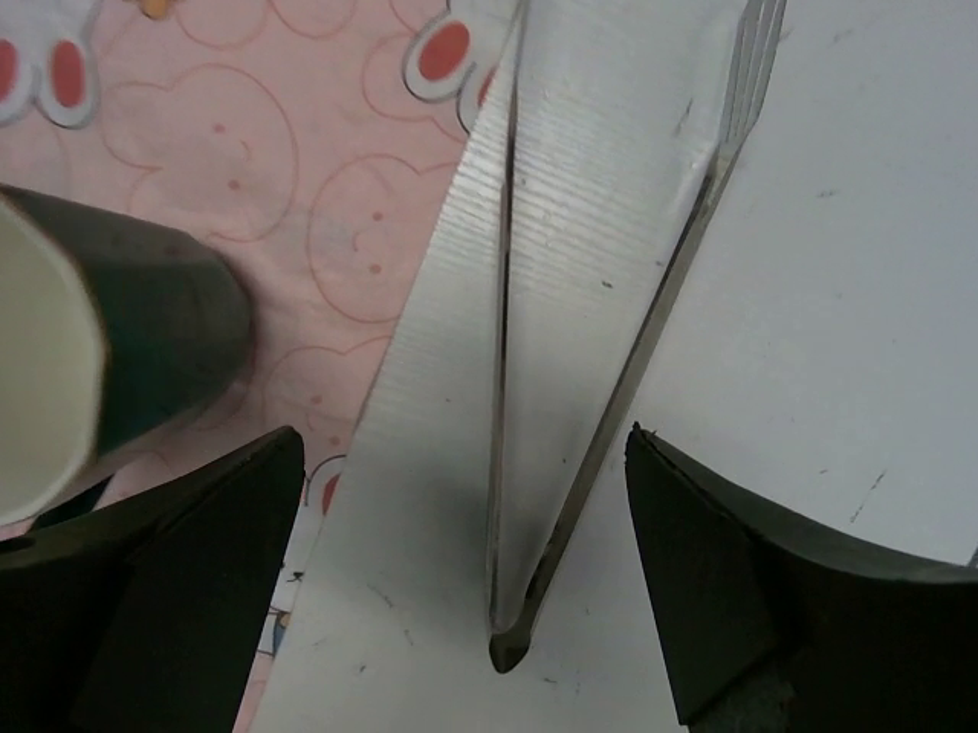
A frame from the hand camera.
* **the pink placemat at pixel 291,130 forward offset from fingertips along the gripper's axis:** 133 mm
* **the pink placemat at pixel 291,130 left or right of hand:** Left
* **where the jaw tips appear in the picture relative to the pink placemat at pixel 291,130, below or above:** Below
